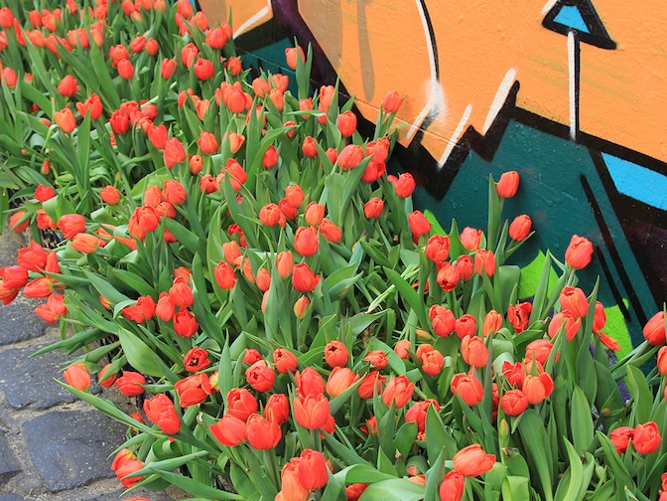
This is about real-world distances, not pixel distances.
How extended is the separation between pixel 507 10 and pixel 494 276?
2.35 feet

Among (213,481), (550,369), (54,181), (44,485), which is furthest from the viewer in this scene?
(54,181)

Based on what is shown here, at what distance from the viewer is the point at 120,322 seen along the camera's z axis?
2104 millimetres

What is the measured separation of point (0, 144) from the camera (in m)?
2.95

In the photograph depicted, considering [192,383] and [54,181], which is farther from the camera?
[54,181]

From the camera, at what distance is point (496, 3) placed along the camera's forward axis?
216 centimetres

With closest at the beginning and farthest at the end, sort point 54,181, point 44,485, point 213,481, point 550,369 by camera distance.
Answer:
point 550,369 < point 213,481 < point 44,485 < point 54,181

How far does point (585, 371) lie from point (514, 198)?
76 cm

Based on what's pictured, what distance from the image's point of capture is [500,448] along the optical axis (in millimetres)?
1523

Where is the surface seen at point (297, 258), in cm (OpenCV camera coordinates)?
(-9, 2, 203)

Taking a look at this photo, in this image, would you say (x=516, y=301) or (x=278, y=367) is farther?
(x=516, y=301)

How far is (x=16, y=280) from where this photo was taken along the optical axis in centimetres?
210

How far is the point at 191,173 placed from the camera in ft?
8.18

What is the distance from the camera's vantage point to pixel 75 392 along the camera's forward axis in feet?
5.82

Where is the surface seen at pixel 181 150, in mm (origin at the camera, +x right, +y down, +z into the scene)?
(-458, -300, 2412)

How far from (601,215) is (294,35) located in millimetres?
1567

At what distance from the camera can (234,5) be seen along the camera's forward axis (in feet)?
11.3

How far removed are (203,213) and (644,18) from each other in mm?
1305

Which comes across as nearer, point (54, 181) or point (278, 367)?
point (278, 367)

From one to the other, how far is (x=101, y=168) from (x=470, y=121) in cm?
127

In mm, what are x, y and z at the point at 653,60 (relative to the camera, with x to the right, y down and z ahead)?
(726, -431, 1808)

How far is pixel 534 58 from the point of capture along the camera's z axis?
82.7 inches

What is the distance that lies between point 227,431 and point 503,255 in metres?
1.02
